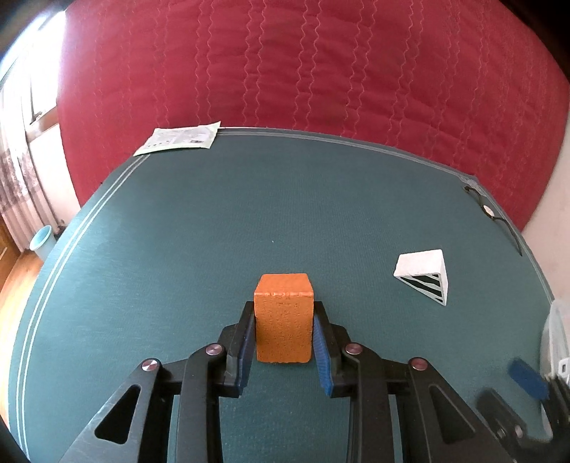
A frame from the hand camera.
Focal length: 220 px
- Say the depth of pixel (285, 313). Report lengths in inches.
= 4.1
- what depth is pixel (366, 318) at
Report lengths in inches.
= 5.5
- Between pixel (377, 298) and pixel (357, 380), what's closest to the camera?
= pixel (357, 380)
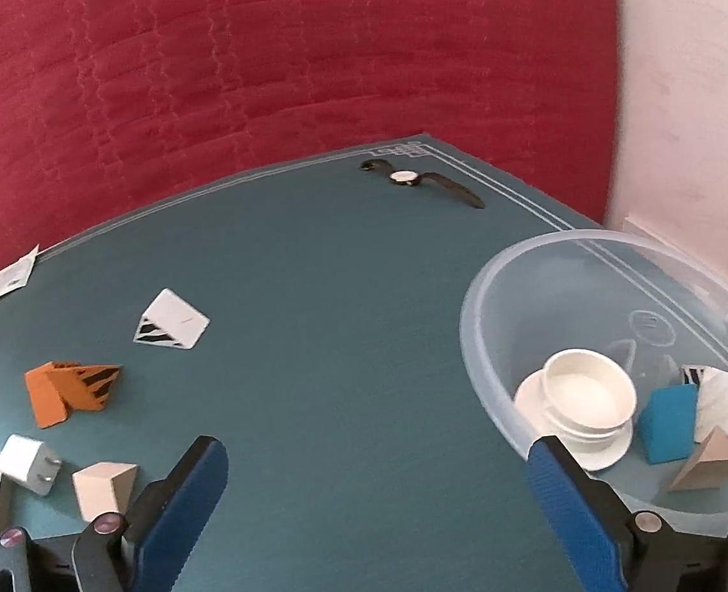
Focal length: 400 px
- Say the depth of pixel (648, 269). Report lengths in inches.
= 9.4
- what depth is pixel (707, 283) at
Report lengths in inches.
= 8.1
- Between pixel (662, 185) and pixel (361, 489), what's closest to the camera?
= pixel (361, 489)
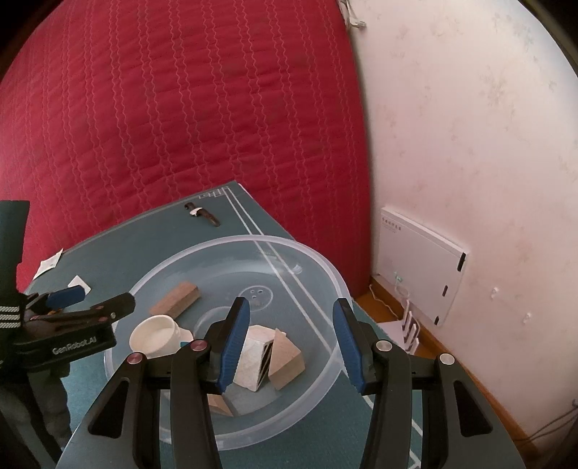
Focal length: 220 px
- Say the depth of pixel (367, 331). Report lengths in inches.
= 3.4
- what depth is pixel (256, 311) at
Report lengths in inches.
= 7.9
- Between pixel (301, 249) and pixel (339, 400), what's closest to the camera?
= pixel (339, 400)
